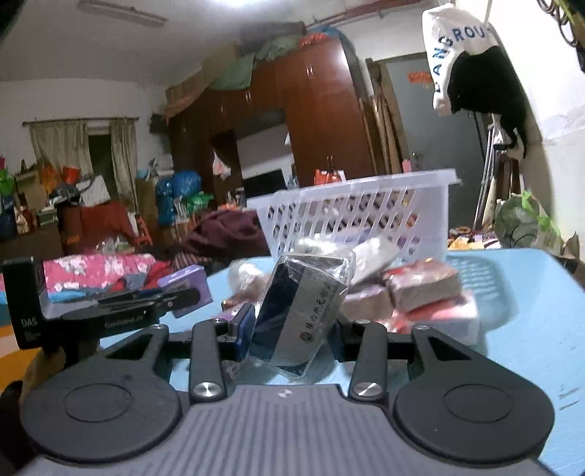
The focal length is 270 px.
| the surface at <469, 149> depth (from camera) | 2.080 m |
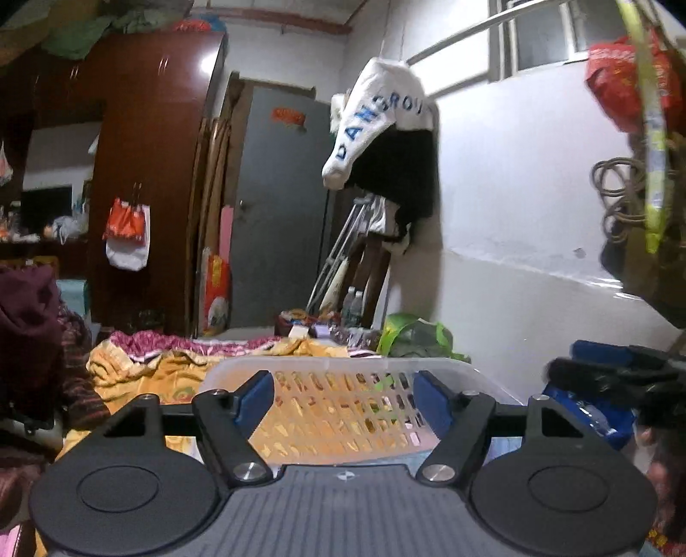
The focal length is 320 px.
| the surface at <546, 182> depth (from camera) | 0.742 m |
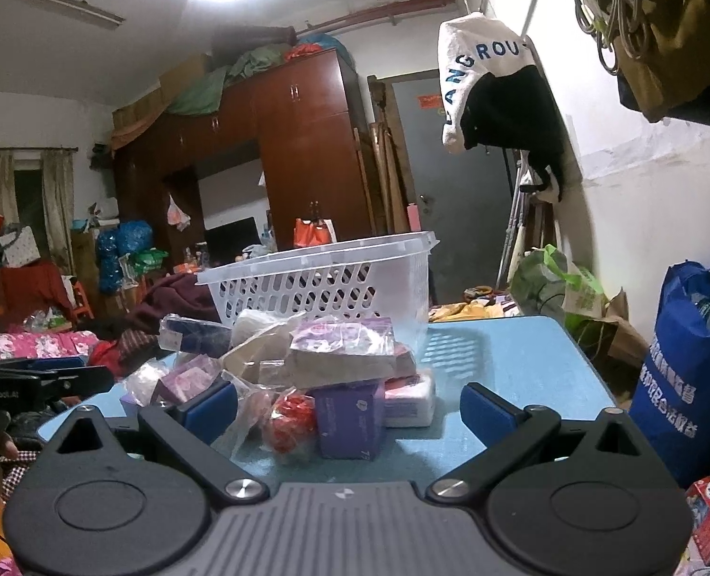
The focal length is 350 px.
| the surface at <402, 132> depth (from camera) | 2.625 m |
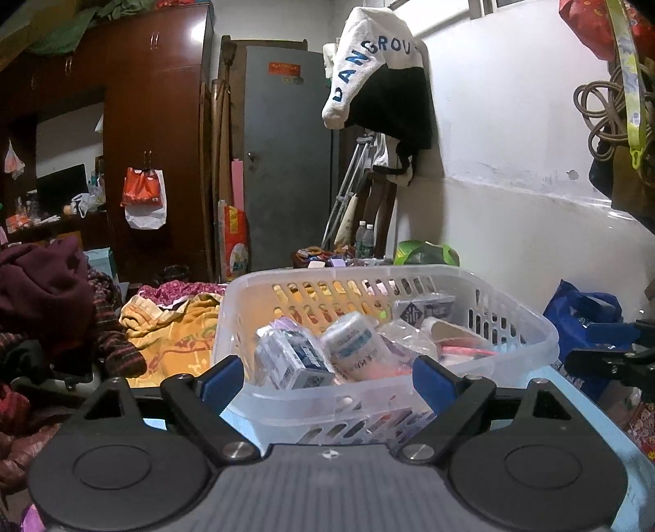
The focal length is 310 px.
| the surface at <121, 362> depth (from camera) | 0.676 m |
